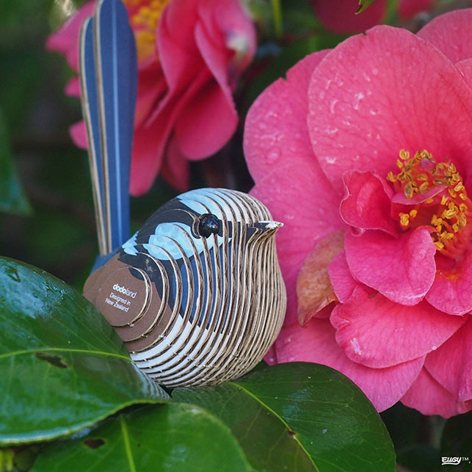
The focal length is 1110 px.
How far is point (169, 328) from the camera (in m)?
0.23
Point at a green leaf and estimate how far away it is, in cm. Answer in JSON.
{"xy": [0, 360], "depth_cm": 21.9}
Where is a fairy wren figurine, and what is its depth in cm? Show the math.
Position in the image: (180, 249)
Endpoints: (86, 23), (227, 380)
Size in pixels = √((227 - 86)² + (380 - 23)²) = 384 px
Actual size ≈ 8.4 cm
Distance from the camera = focal length × actual size / size in pixels = 1110 × 8.4 / 384 = 24.3 cm
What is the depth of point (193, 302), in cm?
23.6
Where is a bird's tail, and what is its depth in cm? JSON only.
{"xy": [109, 117], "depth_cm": 27.2}
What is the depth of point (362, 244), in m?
0.26
